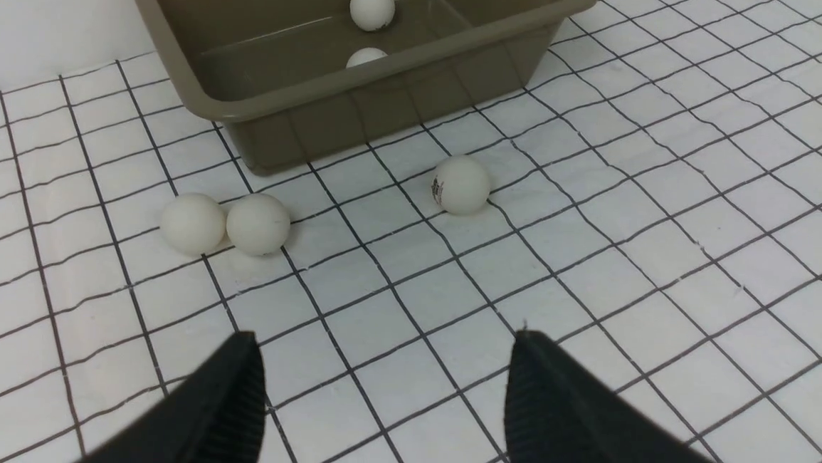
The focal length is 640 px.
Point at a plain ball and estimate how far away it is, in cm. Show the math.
Pixel: (193, 222)
Endpoints: (160, 224), (225, 224)
Size in pixels = 225 − 160 = 65 px
Real size ≈ 4.0 cm
Distance from the camera = focal length × real size / size in pixels = 640 × 4.0 / 65 = 39.4 cm
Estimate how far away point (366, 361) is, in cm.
37.4
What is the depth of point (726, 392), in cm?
36.3
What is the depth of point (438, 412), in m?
0.354
